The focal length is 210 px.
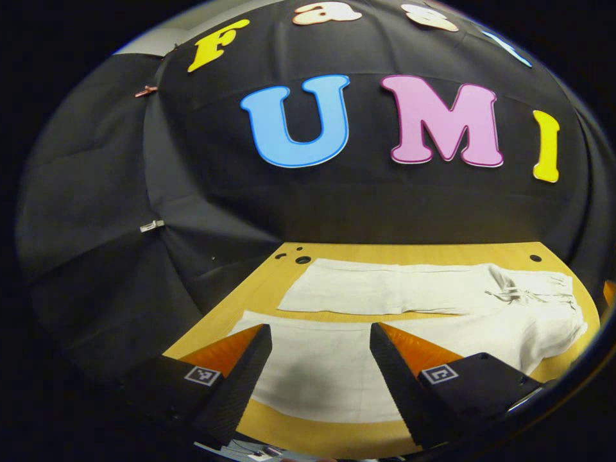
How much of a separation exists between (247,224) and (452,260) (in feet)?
2.388

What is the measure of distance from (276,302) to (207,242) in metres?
0.457

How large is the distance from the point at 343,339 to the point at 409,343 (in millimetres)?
261

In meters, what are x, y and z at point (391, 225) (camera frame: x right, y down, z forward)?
(0.256, -0.020, 0.597)

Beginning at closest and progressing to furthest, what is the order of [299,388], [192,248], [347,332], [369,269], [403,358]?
[403,358]
[299,388]
[347,332]
[369,269]
[192,248]

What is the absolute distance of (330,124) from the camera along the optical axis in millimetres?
464

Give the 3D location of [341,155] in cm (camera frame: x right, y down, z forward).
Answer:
(8.6, -22.9, 50.9)

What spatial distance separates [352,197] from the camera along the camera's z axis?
1.901ft

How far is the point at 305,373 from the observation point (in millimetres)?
261

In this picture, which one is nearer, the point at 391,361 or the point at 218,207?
the point at 391,361

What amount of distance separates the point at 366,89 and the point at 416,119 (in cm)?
15.0

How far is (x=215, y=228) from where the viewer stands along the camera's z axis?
2.479 ft

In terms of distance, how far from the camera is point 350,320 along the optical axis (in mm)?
368

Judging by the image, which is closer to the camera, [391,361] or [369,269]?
[391,361]

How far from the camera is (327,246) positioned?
0.731 m

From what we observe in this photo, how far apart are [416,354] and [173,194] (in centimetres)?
84.3

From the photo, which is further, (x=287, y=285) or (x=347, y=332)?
(x=287, y=285)

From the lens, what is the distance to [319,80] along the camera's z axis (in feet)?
1.301

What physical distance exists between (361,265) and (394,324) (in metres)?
0.243

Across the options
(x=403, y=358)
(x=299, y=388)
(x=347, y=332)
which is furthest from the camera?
(x=347, y=332)

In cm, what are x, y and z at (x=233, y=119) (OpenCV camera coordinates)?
(-24.0, -39.6, 52.8)

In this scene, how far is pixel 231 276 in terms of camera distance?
2.698 feet

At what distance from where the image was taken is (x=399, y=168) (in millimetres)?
478
